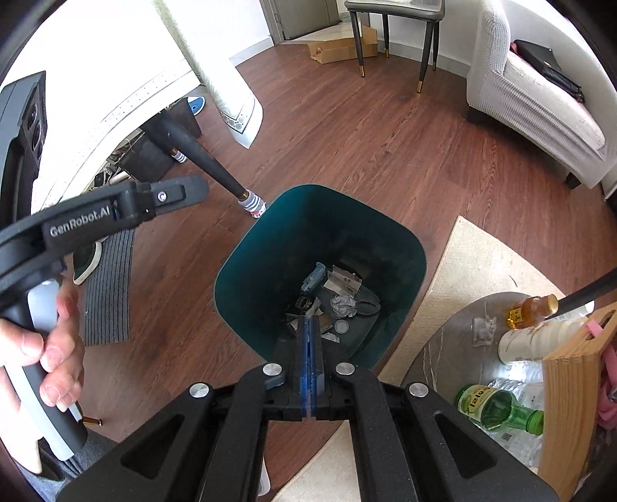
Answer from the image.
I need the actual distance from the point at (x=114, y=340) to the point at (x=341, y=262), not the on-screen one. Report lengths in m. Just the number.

0.825

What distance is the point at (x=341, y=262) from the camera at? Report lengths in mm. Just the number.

520

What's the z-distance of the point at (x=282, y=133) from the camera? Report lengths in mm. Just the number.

787

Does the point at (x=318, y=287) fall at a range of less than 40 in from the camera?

yes

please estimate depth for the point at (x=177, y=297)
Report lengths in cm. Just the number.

61.4

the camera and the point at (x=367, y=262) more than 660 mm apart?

no

